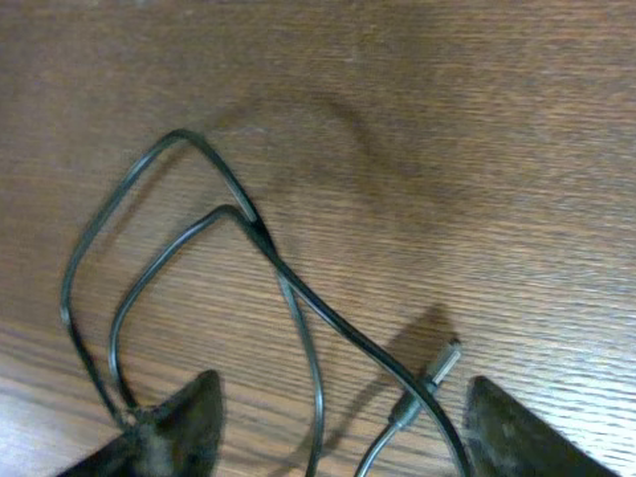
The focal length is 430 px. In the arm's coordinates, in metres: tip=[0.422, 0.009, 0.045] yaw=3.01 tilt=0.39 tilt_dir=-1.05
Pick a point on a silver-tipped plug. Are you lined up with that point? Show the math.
Silver-tipped plug: pixel (439, 365)
Where the gripper would land: (386, 321)
Offset right in the image ≈ 0.018 m
Offset up in the image ≈ -0.014 m
Image right, in the arm's axes = (cos(yaw), sin(yaw)) = (cos(3.01), sin(3.01)) = (-0.991, 0.131)
Image up, in the arm's axes = (-sin(yaw), cos(yaw)) = (-0.131, -0.991)
Move = offset right * image right + offset up * image up = 0.018 * (-0.991, 0.131) + (-0.014) * (-0.131, -0.991) = (-0.016, 0.016) m
Target = tip + move = (0.422, 0.009) + (-0.016, 0.016) = (0.406, 0.025) m
Distance to move = sqrt((-0.016)^2 + 0.016^2) = 0.023 m
Lined up (within 0.02 m)? 0.023 >= 0.02, so no
